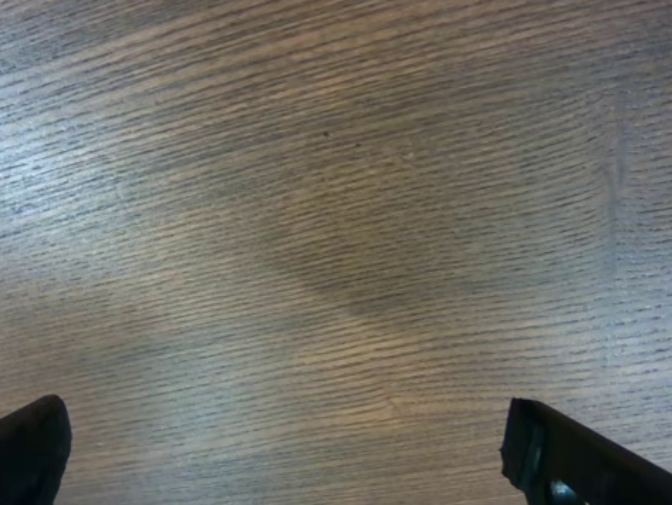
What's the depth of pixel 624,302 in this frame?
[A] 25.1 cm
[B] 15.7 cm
B
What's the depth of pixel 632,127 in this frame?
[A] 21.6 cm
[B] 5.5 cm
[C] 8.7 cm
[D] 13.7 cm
D
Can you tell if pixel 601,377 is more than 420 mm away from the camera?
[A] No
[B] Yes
A
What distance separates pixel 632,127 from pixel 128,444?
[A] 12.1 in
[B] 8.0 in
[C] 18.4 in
B
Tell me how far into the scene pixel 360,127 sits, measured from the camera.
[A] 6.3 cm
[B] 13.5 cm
B
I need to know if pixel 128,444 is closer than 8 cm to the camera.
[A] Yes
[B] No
B
